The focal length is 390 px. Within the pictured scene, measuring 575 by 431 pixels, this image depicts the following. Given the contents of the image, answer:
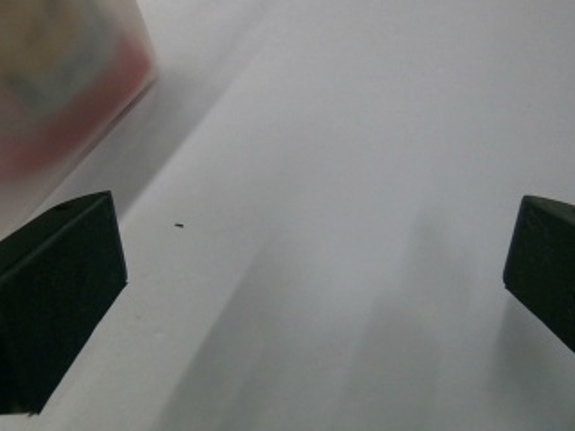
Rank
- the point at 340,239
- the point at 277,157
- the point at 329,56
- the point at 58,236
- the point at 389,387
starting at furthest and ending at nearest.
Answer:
the point at 329,56 > the point at 277,157 > the point at 340,239 > the point at 389,387 > the point at 58,236

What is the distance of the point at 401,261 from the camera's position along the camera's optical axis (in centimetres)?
13.0

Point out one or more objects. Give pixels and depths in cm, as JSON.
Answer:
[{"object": "bin", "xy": [17, 117], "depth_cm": 13.8}]

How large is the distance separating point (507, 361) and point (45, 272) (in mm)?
118

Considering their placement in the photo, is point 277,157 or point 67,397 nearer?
point 67,397

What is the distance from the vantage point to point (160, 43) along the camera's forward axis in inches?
8.22

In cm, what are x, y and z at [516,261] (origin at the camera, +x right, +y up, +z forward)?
(5.0, -1.0, 8.5)

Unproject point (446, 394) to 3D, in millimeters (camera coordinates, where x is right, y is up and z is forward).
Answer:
(45, -50, 109)

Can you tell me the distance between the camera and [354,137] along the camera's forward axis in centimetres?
15.9

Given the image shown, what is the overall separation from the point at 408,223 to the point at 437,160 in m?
0.030

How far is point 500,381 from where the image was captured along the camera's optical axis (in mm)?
108

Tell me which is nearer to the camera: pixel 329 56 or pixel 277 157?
pixel 277 157

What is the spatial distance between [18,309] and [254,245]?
8.5cm

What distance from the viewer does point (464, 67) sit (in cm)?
17.0

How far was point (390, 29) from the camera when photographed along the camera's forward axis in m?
0.189

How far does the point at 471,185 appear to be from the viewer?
0.460ft

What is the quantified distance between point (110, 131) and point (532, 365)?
0.608 ft

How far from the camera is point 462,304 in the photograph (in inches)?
4.74
